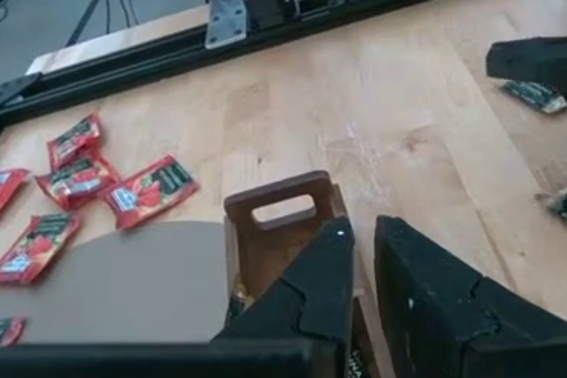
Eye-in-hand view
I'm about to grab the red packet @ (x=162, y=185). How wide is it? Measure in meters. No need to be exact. My estimate is 0.07 meters.
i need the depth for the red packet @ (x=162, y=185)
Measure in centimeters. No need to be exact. 44 centimeters, roughly.
